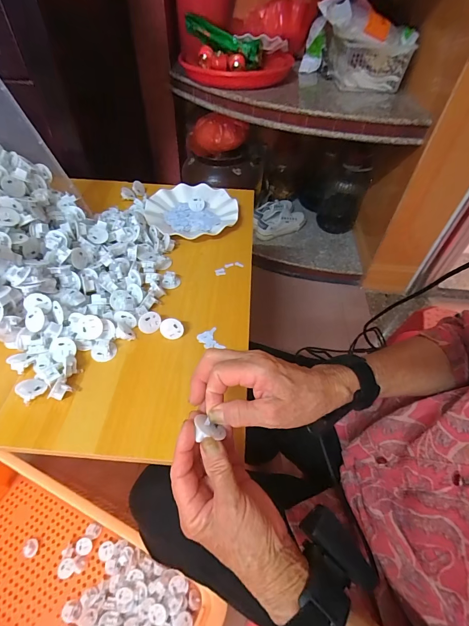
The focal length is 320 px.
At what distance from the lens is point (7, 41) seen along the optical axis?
63.6 centimetres

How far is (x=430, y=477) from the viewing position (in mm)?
298

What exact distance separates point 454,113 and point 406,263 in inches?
19.33

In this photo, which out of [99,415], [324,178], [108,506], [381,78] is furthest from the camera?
[324,178]

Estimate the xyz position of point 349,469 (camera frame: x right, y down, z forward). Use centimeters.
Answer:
(14.3, 19.5, 40.4)

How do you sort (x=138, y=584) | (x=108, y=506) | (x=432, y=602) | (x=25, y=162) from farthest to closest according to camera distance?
(x=108, y=506), (x=138, y=584), (x=25, y=162), (x=432, y=602)

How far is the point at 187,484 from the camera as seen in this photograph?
0.942 feet

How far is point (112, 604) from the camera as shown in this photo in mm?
620

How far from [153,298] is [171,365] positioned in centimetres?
11.2

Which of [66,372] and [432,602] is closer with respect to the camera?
[432,602]

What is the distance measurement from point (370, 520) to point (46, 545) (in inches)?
28.02

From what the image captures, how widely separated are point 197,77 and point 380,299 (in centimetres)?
97.9

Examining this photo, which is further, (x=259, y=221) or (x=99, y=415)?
(x=259, y=221)

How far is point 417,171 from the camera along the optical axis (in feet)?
2.94

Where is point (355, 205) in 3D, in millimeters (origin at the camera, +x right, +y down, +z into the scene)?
(477, -424, 1264)

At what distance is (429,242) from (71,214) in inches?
42.08

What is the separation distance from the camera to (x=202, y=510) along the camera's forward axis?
0.28 m

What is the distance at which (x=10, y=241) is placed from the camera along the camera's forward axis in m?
0.43

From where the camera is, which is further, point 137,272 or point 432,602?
point 137,272

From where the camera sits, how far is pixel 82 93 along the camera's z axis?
41.49 inches

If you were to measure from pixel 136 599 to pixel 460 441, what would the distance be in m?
0.68

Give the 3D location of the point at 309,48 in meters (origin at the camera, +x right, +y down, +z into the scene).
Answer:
(0.235, -0.833, 1.000)

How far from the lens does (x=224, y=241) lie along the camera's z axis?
1.986 ft
